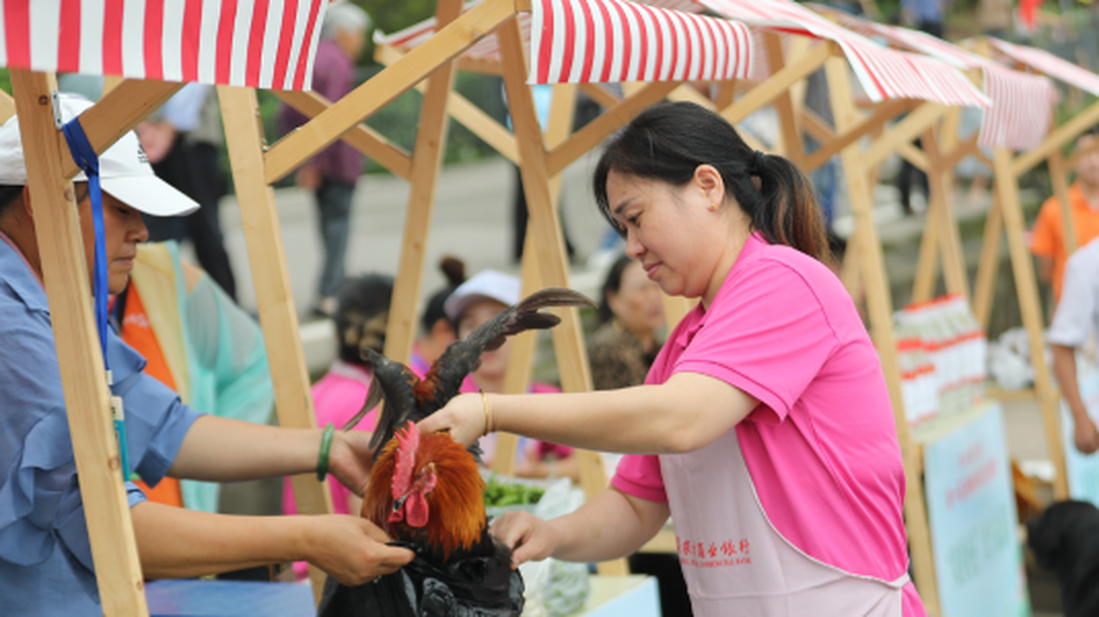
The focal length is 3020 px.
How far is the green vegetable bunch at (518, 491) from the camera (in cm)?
700.6
